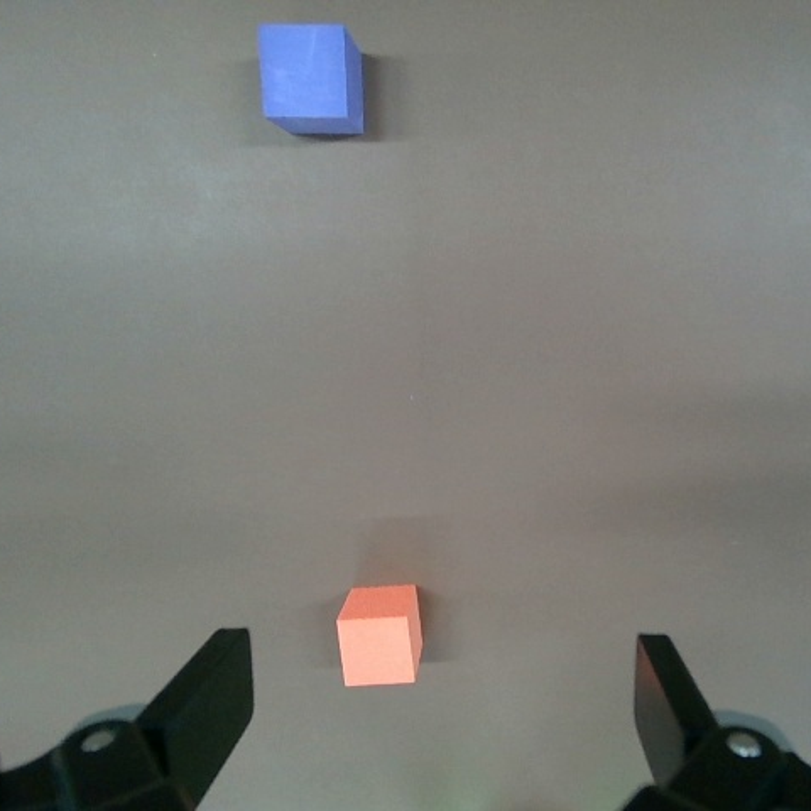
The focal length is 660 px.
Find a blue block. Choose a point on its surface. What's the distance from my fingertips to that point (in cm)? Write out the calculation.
Where the fingertips would meet: at (449, 646), depth: about 16.4 cm
Blue block: at (310, 63), depth: about 45.2 cm
Forward = object depth - fingertip depth = 45.2 - 16.4 = 28.8 cm
Right of the fingertips: about -11.6 cm
Down from the fingertips: about -30.0 cm
Total distance = sqrt(forward^2 + right^2 + down^2) = sqrt(28.8^2 + (-11.6)^2 + (-30.0)^2) = 43.2 cm
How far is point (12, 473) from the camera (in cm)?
57.7
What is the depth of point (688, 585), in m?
0.605
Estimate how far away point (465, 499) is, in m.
0.586
